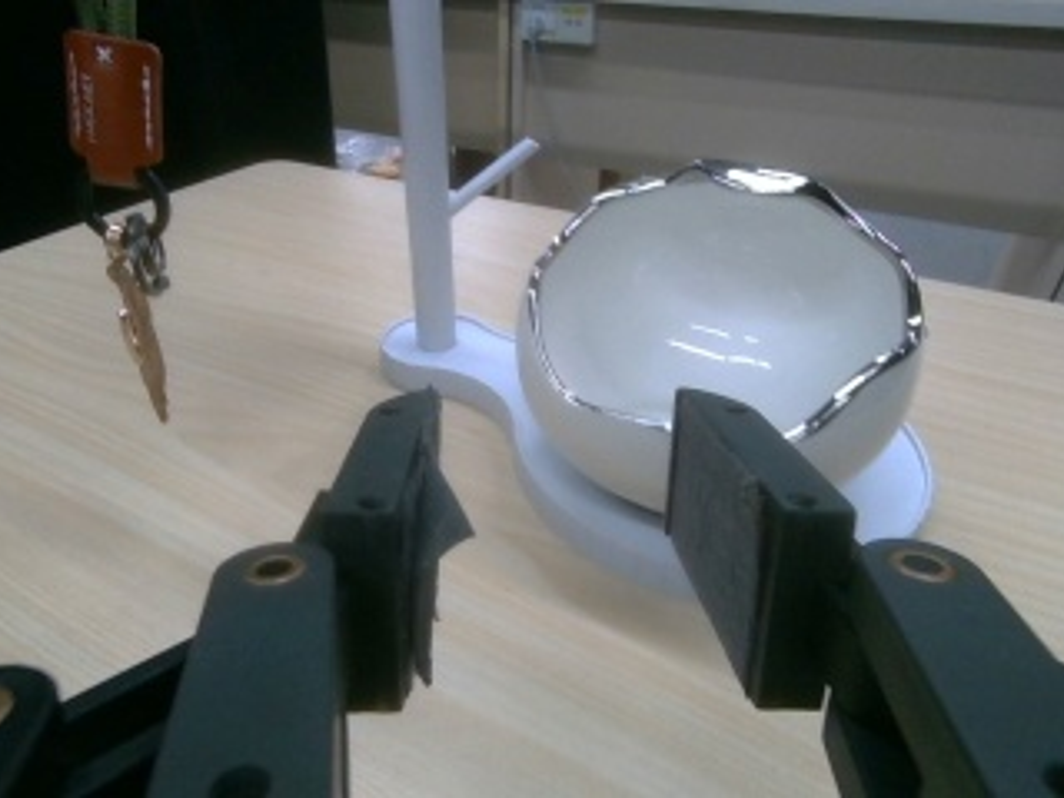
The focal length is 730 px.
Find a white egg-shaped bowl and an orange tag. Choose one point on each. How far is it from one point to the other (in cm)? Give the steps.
White egg-shaped bowl: at (719, 287), depth ≈ 28.8 cm
Orange tag: at (111, 64), depth ≈ 19.5 cm
Offset in the image plane ≈ 20.0 cm
Depth offset = 28.8 − 19.5 = 9.3 cm
Total distance = √(offset in the image plane² + depth offset²) = √(20.0² + 9.3²) = 22.1 cm
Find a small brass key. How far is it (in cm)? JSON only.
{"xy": [137, 254], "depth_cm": 21.7}
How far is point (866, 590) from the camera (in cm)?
6.7
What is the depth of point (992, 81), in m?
1.29
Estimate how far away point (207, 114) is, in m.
1.23
